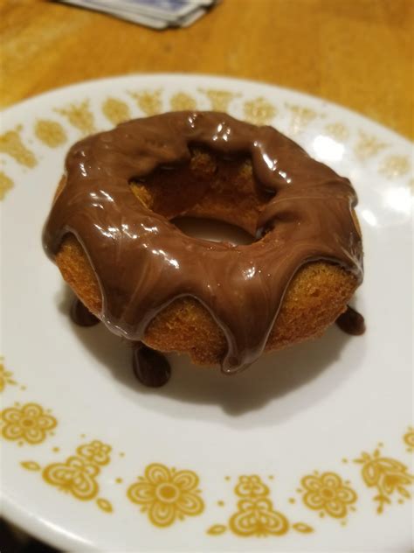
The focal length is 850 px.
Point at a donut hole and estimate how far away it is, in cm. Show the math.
Position in the image: (206, 191)
Opposite edges: (129, 184), (271, 196)
Apparent span = sqrt((271 - 129)^2 + (196 - 184)^2) = 143 px
Actual span ≈ 4.1 cm
Distance = focal length * actual span / apparent span = 850 * 4.1 / 143 = 24.4 cm
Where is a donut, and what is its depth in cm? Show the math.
Position in the image: (197, 271)
Opposite edges: (53, 203), (362, 271)
Apparent span = sqrt((362 - 53)^2 + (271 - 203)^2) = 316 px
Actual span ≈ 7.8 cm
Distance = focal length * actual span / apparent span = 850 * 7.8 / 316 = 21.0 cm
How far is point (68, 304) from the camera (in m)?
0.23
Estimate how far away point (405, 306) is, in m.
0.24
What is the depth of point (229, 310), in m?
0.20
